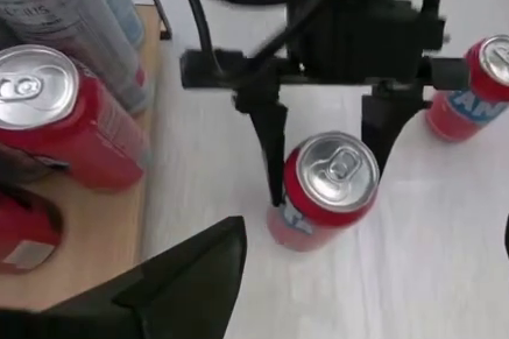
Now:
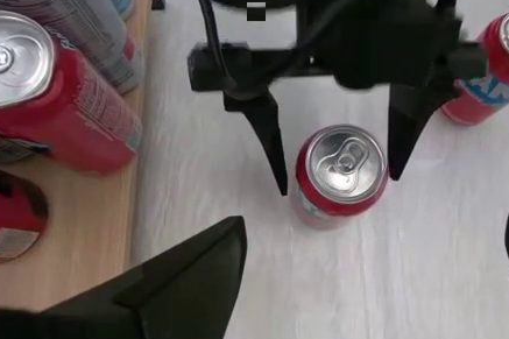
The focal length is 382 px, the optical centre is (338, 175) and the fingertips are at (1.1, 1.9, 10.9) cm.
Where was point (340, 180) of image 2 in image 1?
[332, 187]
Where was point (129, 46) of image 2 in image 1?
[140, 72]
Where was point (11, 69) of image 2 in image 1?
[40, 95]
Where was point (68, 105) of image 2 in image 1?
[88, 126]
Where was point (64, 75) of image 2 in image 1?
[86, 99]
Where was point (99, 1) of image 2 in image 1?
[115, 34]
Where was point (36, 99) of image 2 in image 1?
[61, 121]
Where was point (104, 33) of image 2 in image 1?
[119, 62]
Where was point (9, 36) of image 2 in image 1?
[40, 66]
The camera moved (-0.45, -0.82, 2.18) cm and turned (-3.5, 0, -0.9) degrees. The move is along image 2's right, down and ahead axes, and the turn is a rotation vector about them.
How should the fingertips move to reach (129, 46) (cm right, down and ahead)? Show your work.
Match in image 1: (140, 72)
Lens distortion: small
Without the rotation = (140, 72) rotated by (3.5, 0, 0.9) degrees = (138, 43)
Disparity in x = 138 - 129 = 9 px, too small to triangulate
Estimated depth ~ 28.0 cm
Right of the camera ~ -15.5 cm
Down from the camera ~ -9.6 cm
Offset = (right, down, depth) - fingertips = (-15.5, -9.6, 28.0) - (1.1, 1.9, 10.9) = (-16.6, -11.5, 17.1) cm
Between the fingers? no
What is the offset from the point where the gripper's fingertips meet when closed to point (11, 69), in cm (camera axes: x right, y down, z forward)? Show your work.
Match in image 1: (40, 95)
Lens distortion: small
Without the rotation = (40, 95) rotated by (3.5, 0, 0.9) degrees = (37, 66)
Disparity in x = 37 - 11 = 26 px
Pixels from centre = 37 - 338 = -301 px
Depth = (focal length * move right - pixels from centre * move ahead) / disparity = (382 * (-0.45) - (-301) * 2.18) / 26 = (-171.9 - (-656.18)) / 26 = 484.28 / 26 = 18.6 cm
Right of the camera ~ -16.2 cm
Down from the camera ~ -5.2 cm
Offset = (right, down, depth) - fingertips = (-16.2, -5.2, 18.6) - (1.1, 1.9, 10.9) = (-17.3, -7.1, 7.7) cm
Between the fingers? no
